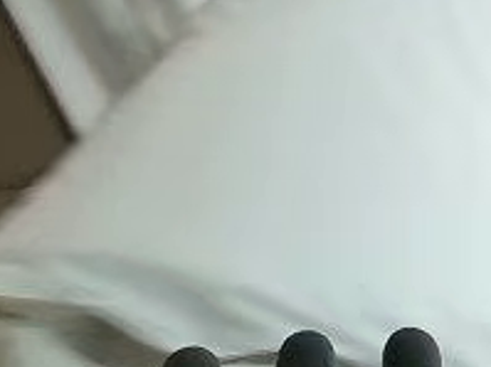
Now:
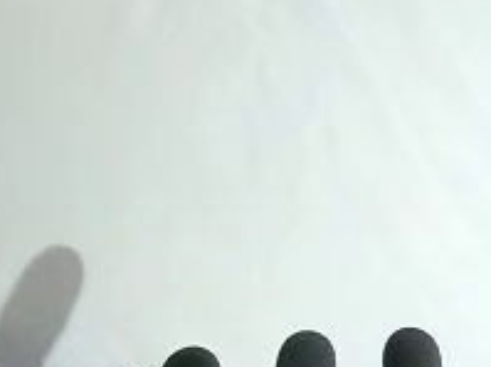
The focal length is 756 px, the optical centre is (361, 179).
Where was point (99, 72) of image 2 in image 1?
[370, 119]
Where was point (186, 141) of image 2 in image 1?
[429, 165]
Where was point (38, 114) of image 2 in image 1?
[342, 147]
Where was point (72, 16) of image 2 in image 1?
[345, 81]
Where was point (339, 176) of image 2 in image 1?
out of view
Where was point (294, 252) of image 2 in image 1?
out of view
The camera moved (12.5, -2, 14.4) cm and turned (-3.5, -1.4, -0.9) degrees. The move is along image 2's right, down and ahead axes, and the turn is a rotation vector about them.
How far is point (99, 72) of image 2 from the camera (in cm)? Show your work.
Match in image 1: (370, 119)
Lens distortion: small
Corrected for the turn = (370, 119) rotated by (3.5, 1.4, 0.9) degrees = (390, 72)
Shift in x = 390 − 99 = 291 px
Pixels from centre = 390 − 361 = 29 px
Depth = (focal length × move right − pixels from centre × move ahead) ÷ shift = (756 × 12.5 − 29 × 14.4) ÷ 291 = (9450 − 417.6) ÷ 291 = 9032.4 ÷ 291 = 31.0 cm
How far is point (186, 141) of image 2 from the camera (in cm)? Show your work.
Match in image 1: (429, 165)
Lens distortion: small
Corrected for the turn = (429, 165) rotated by (3.5, 1.4, 0.9) degrees = (448, 120)
Shift in x = 448 − 186 = 262 px
Pixels from centre = 448 − 361 = 87 px
Depth = (focal length × move right − pixels from centre × move ahead) ÷ shift = (756 × 12.5 − 87 × 14.4) ÷ 262 = (9450 − 1252.8) ÷ 262 = 8197.2 ÷ 262 = 31.3 cm
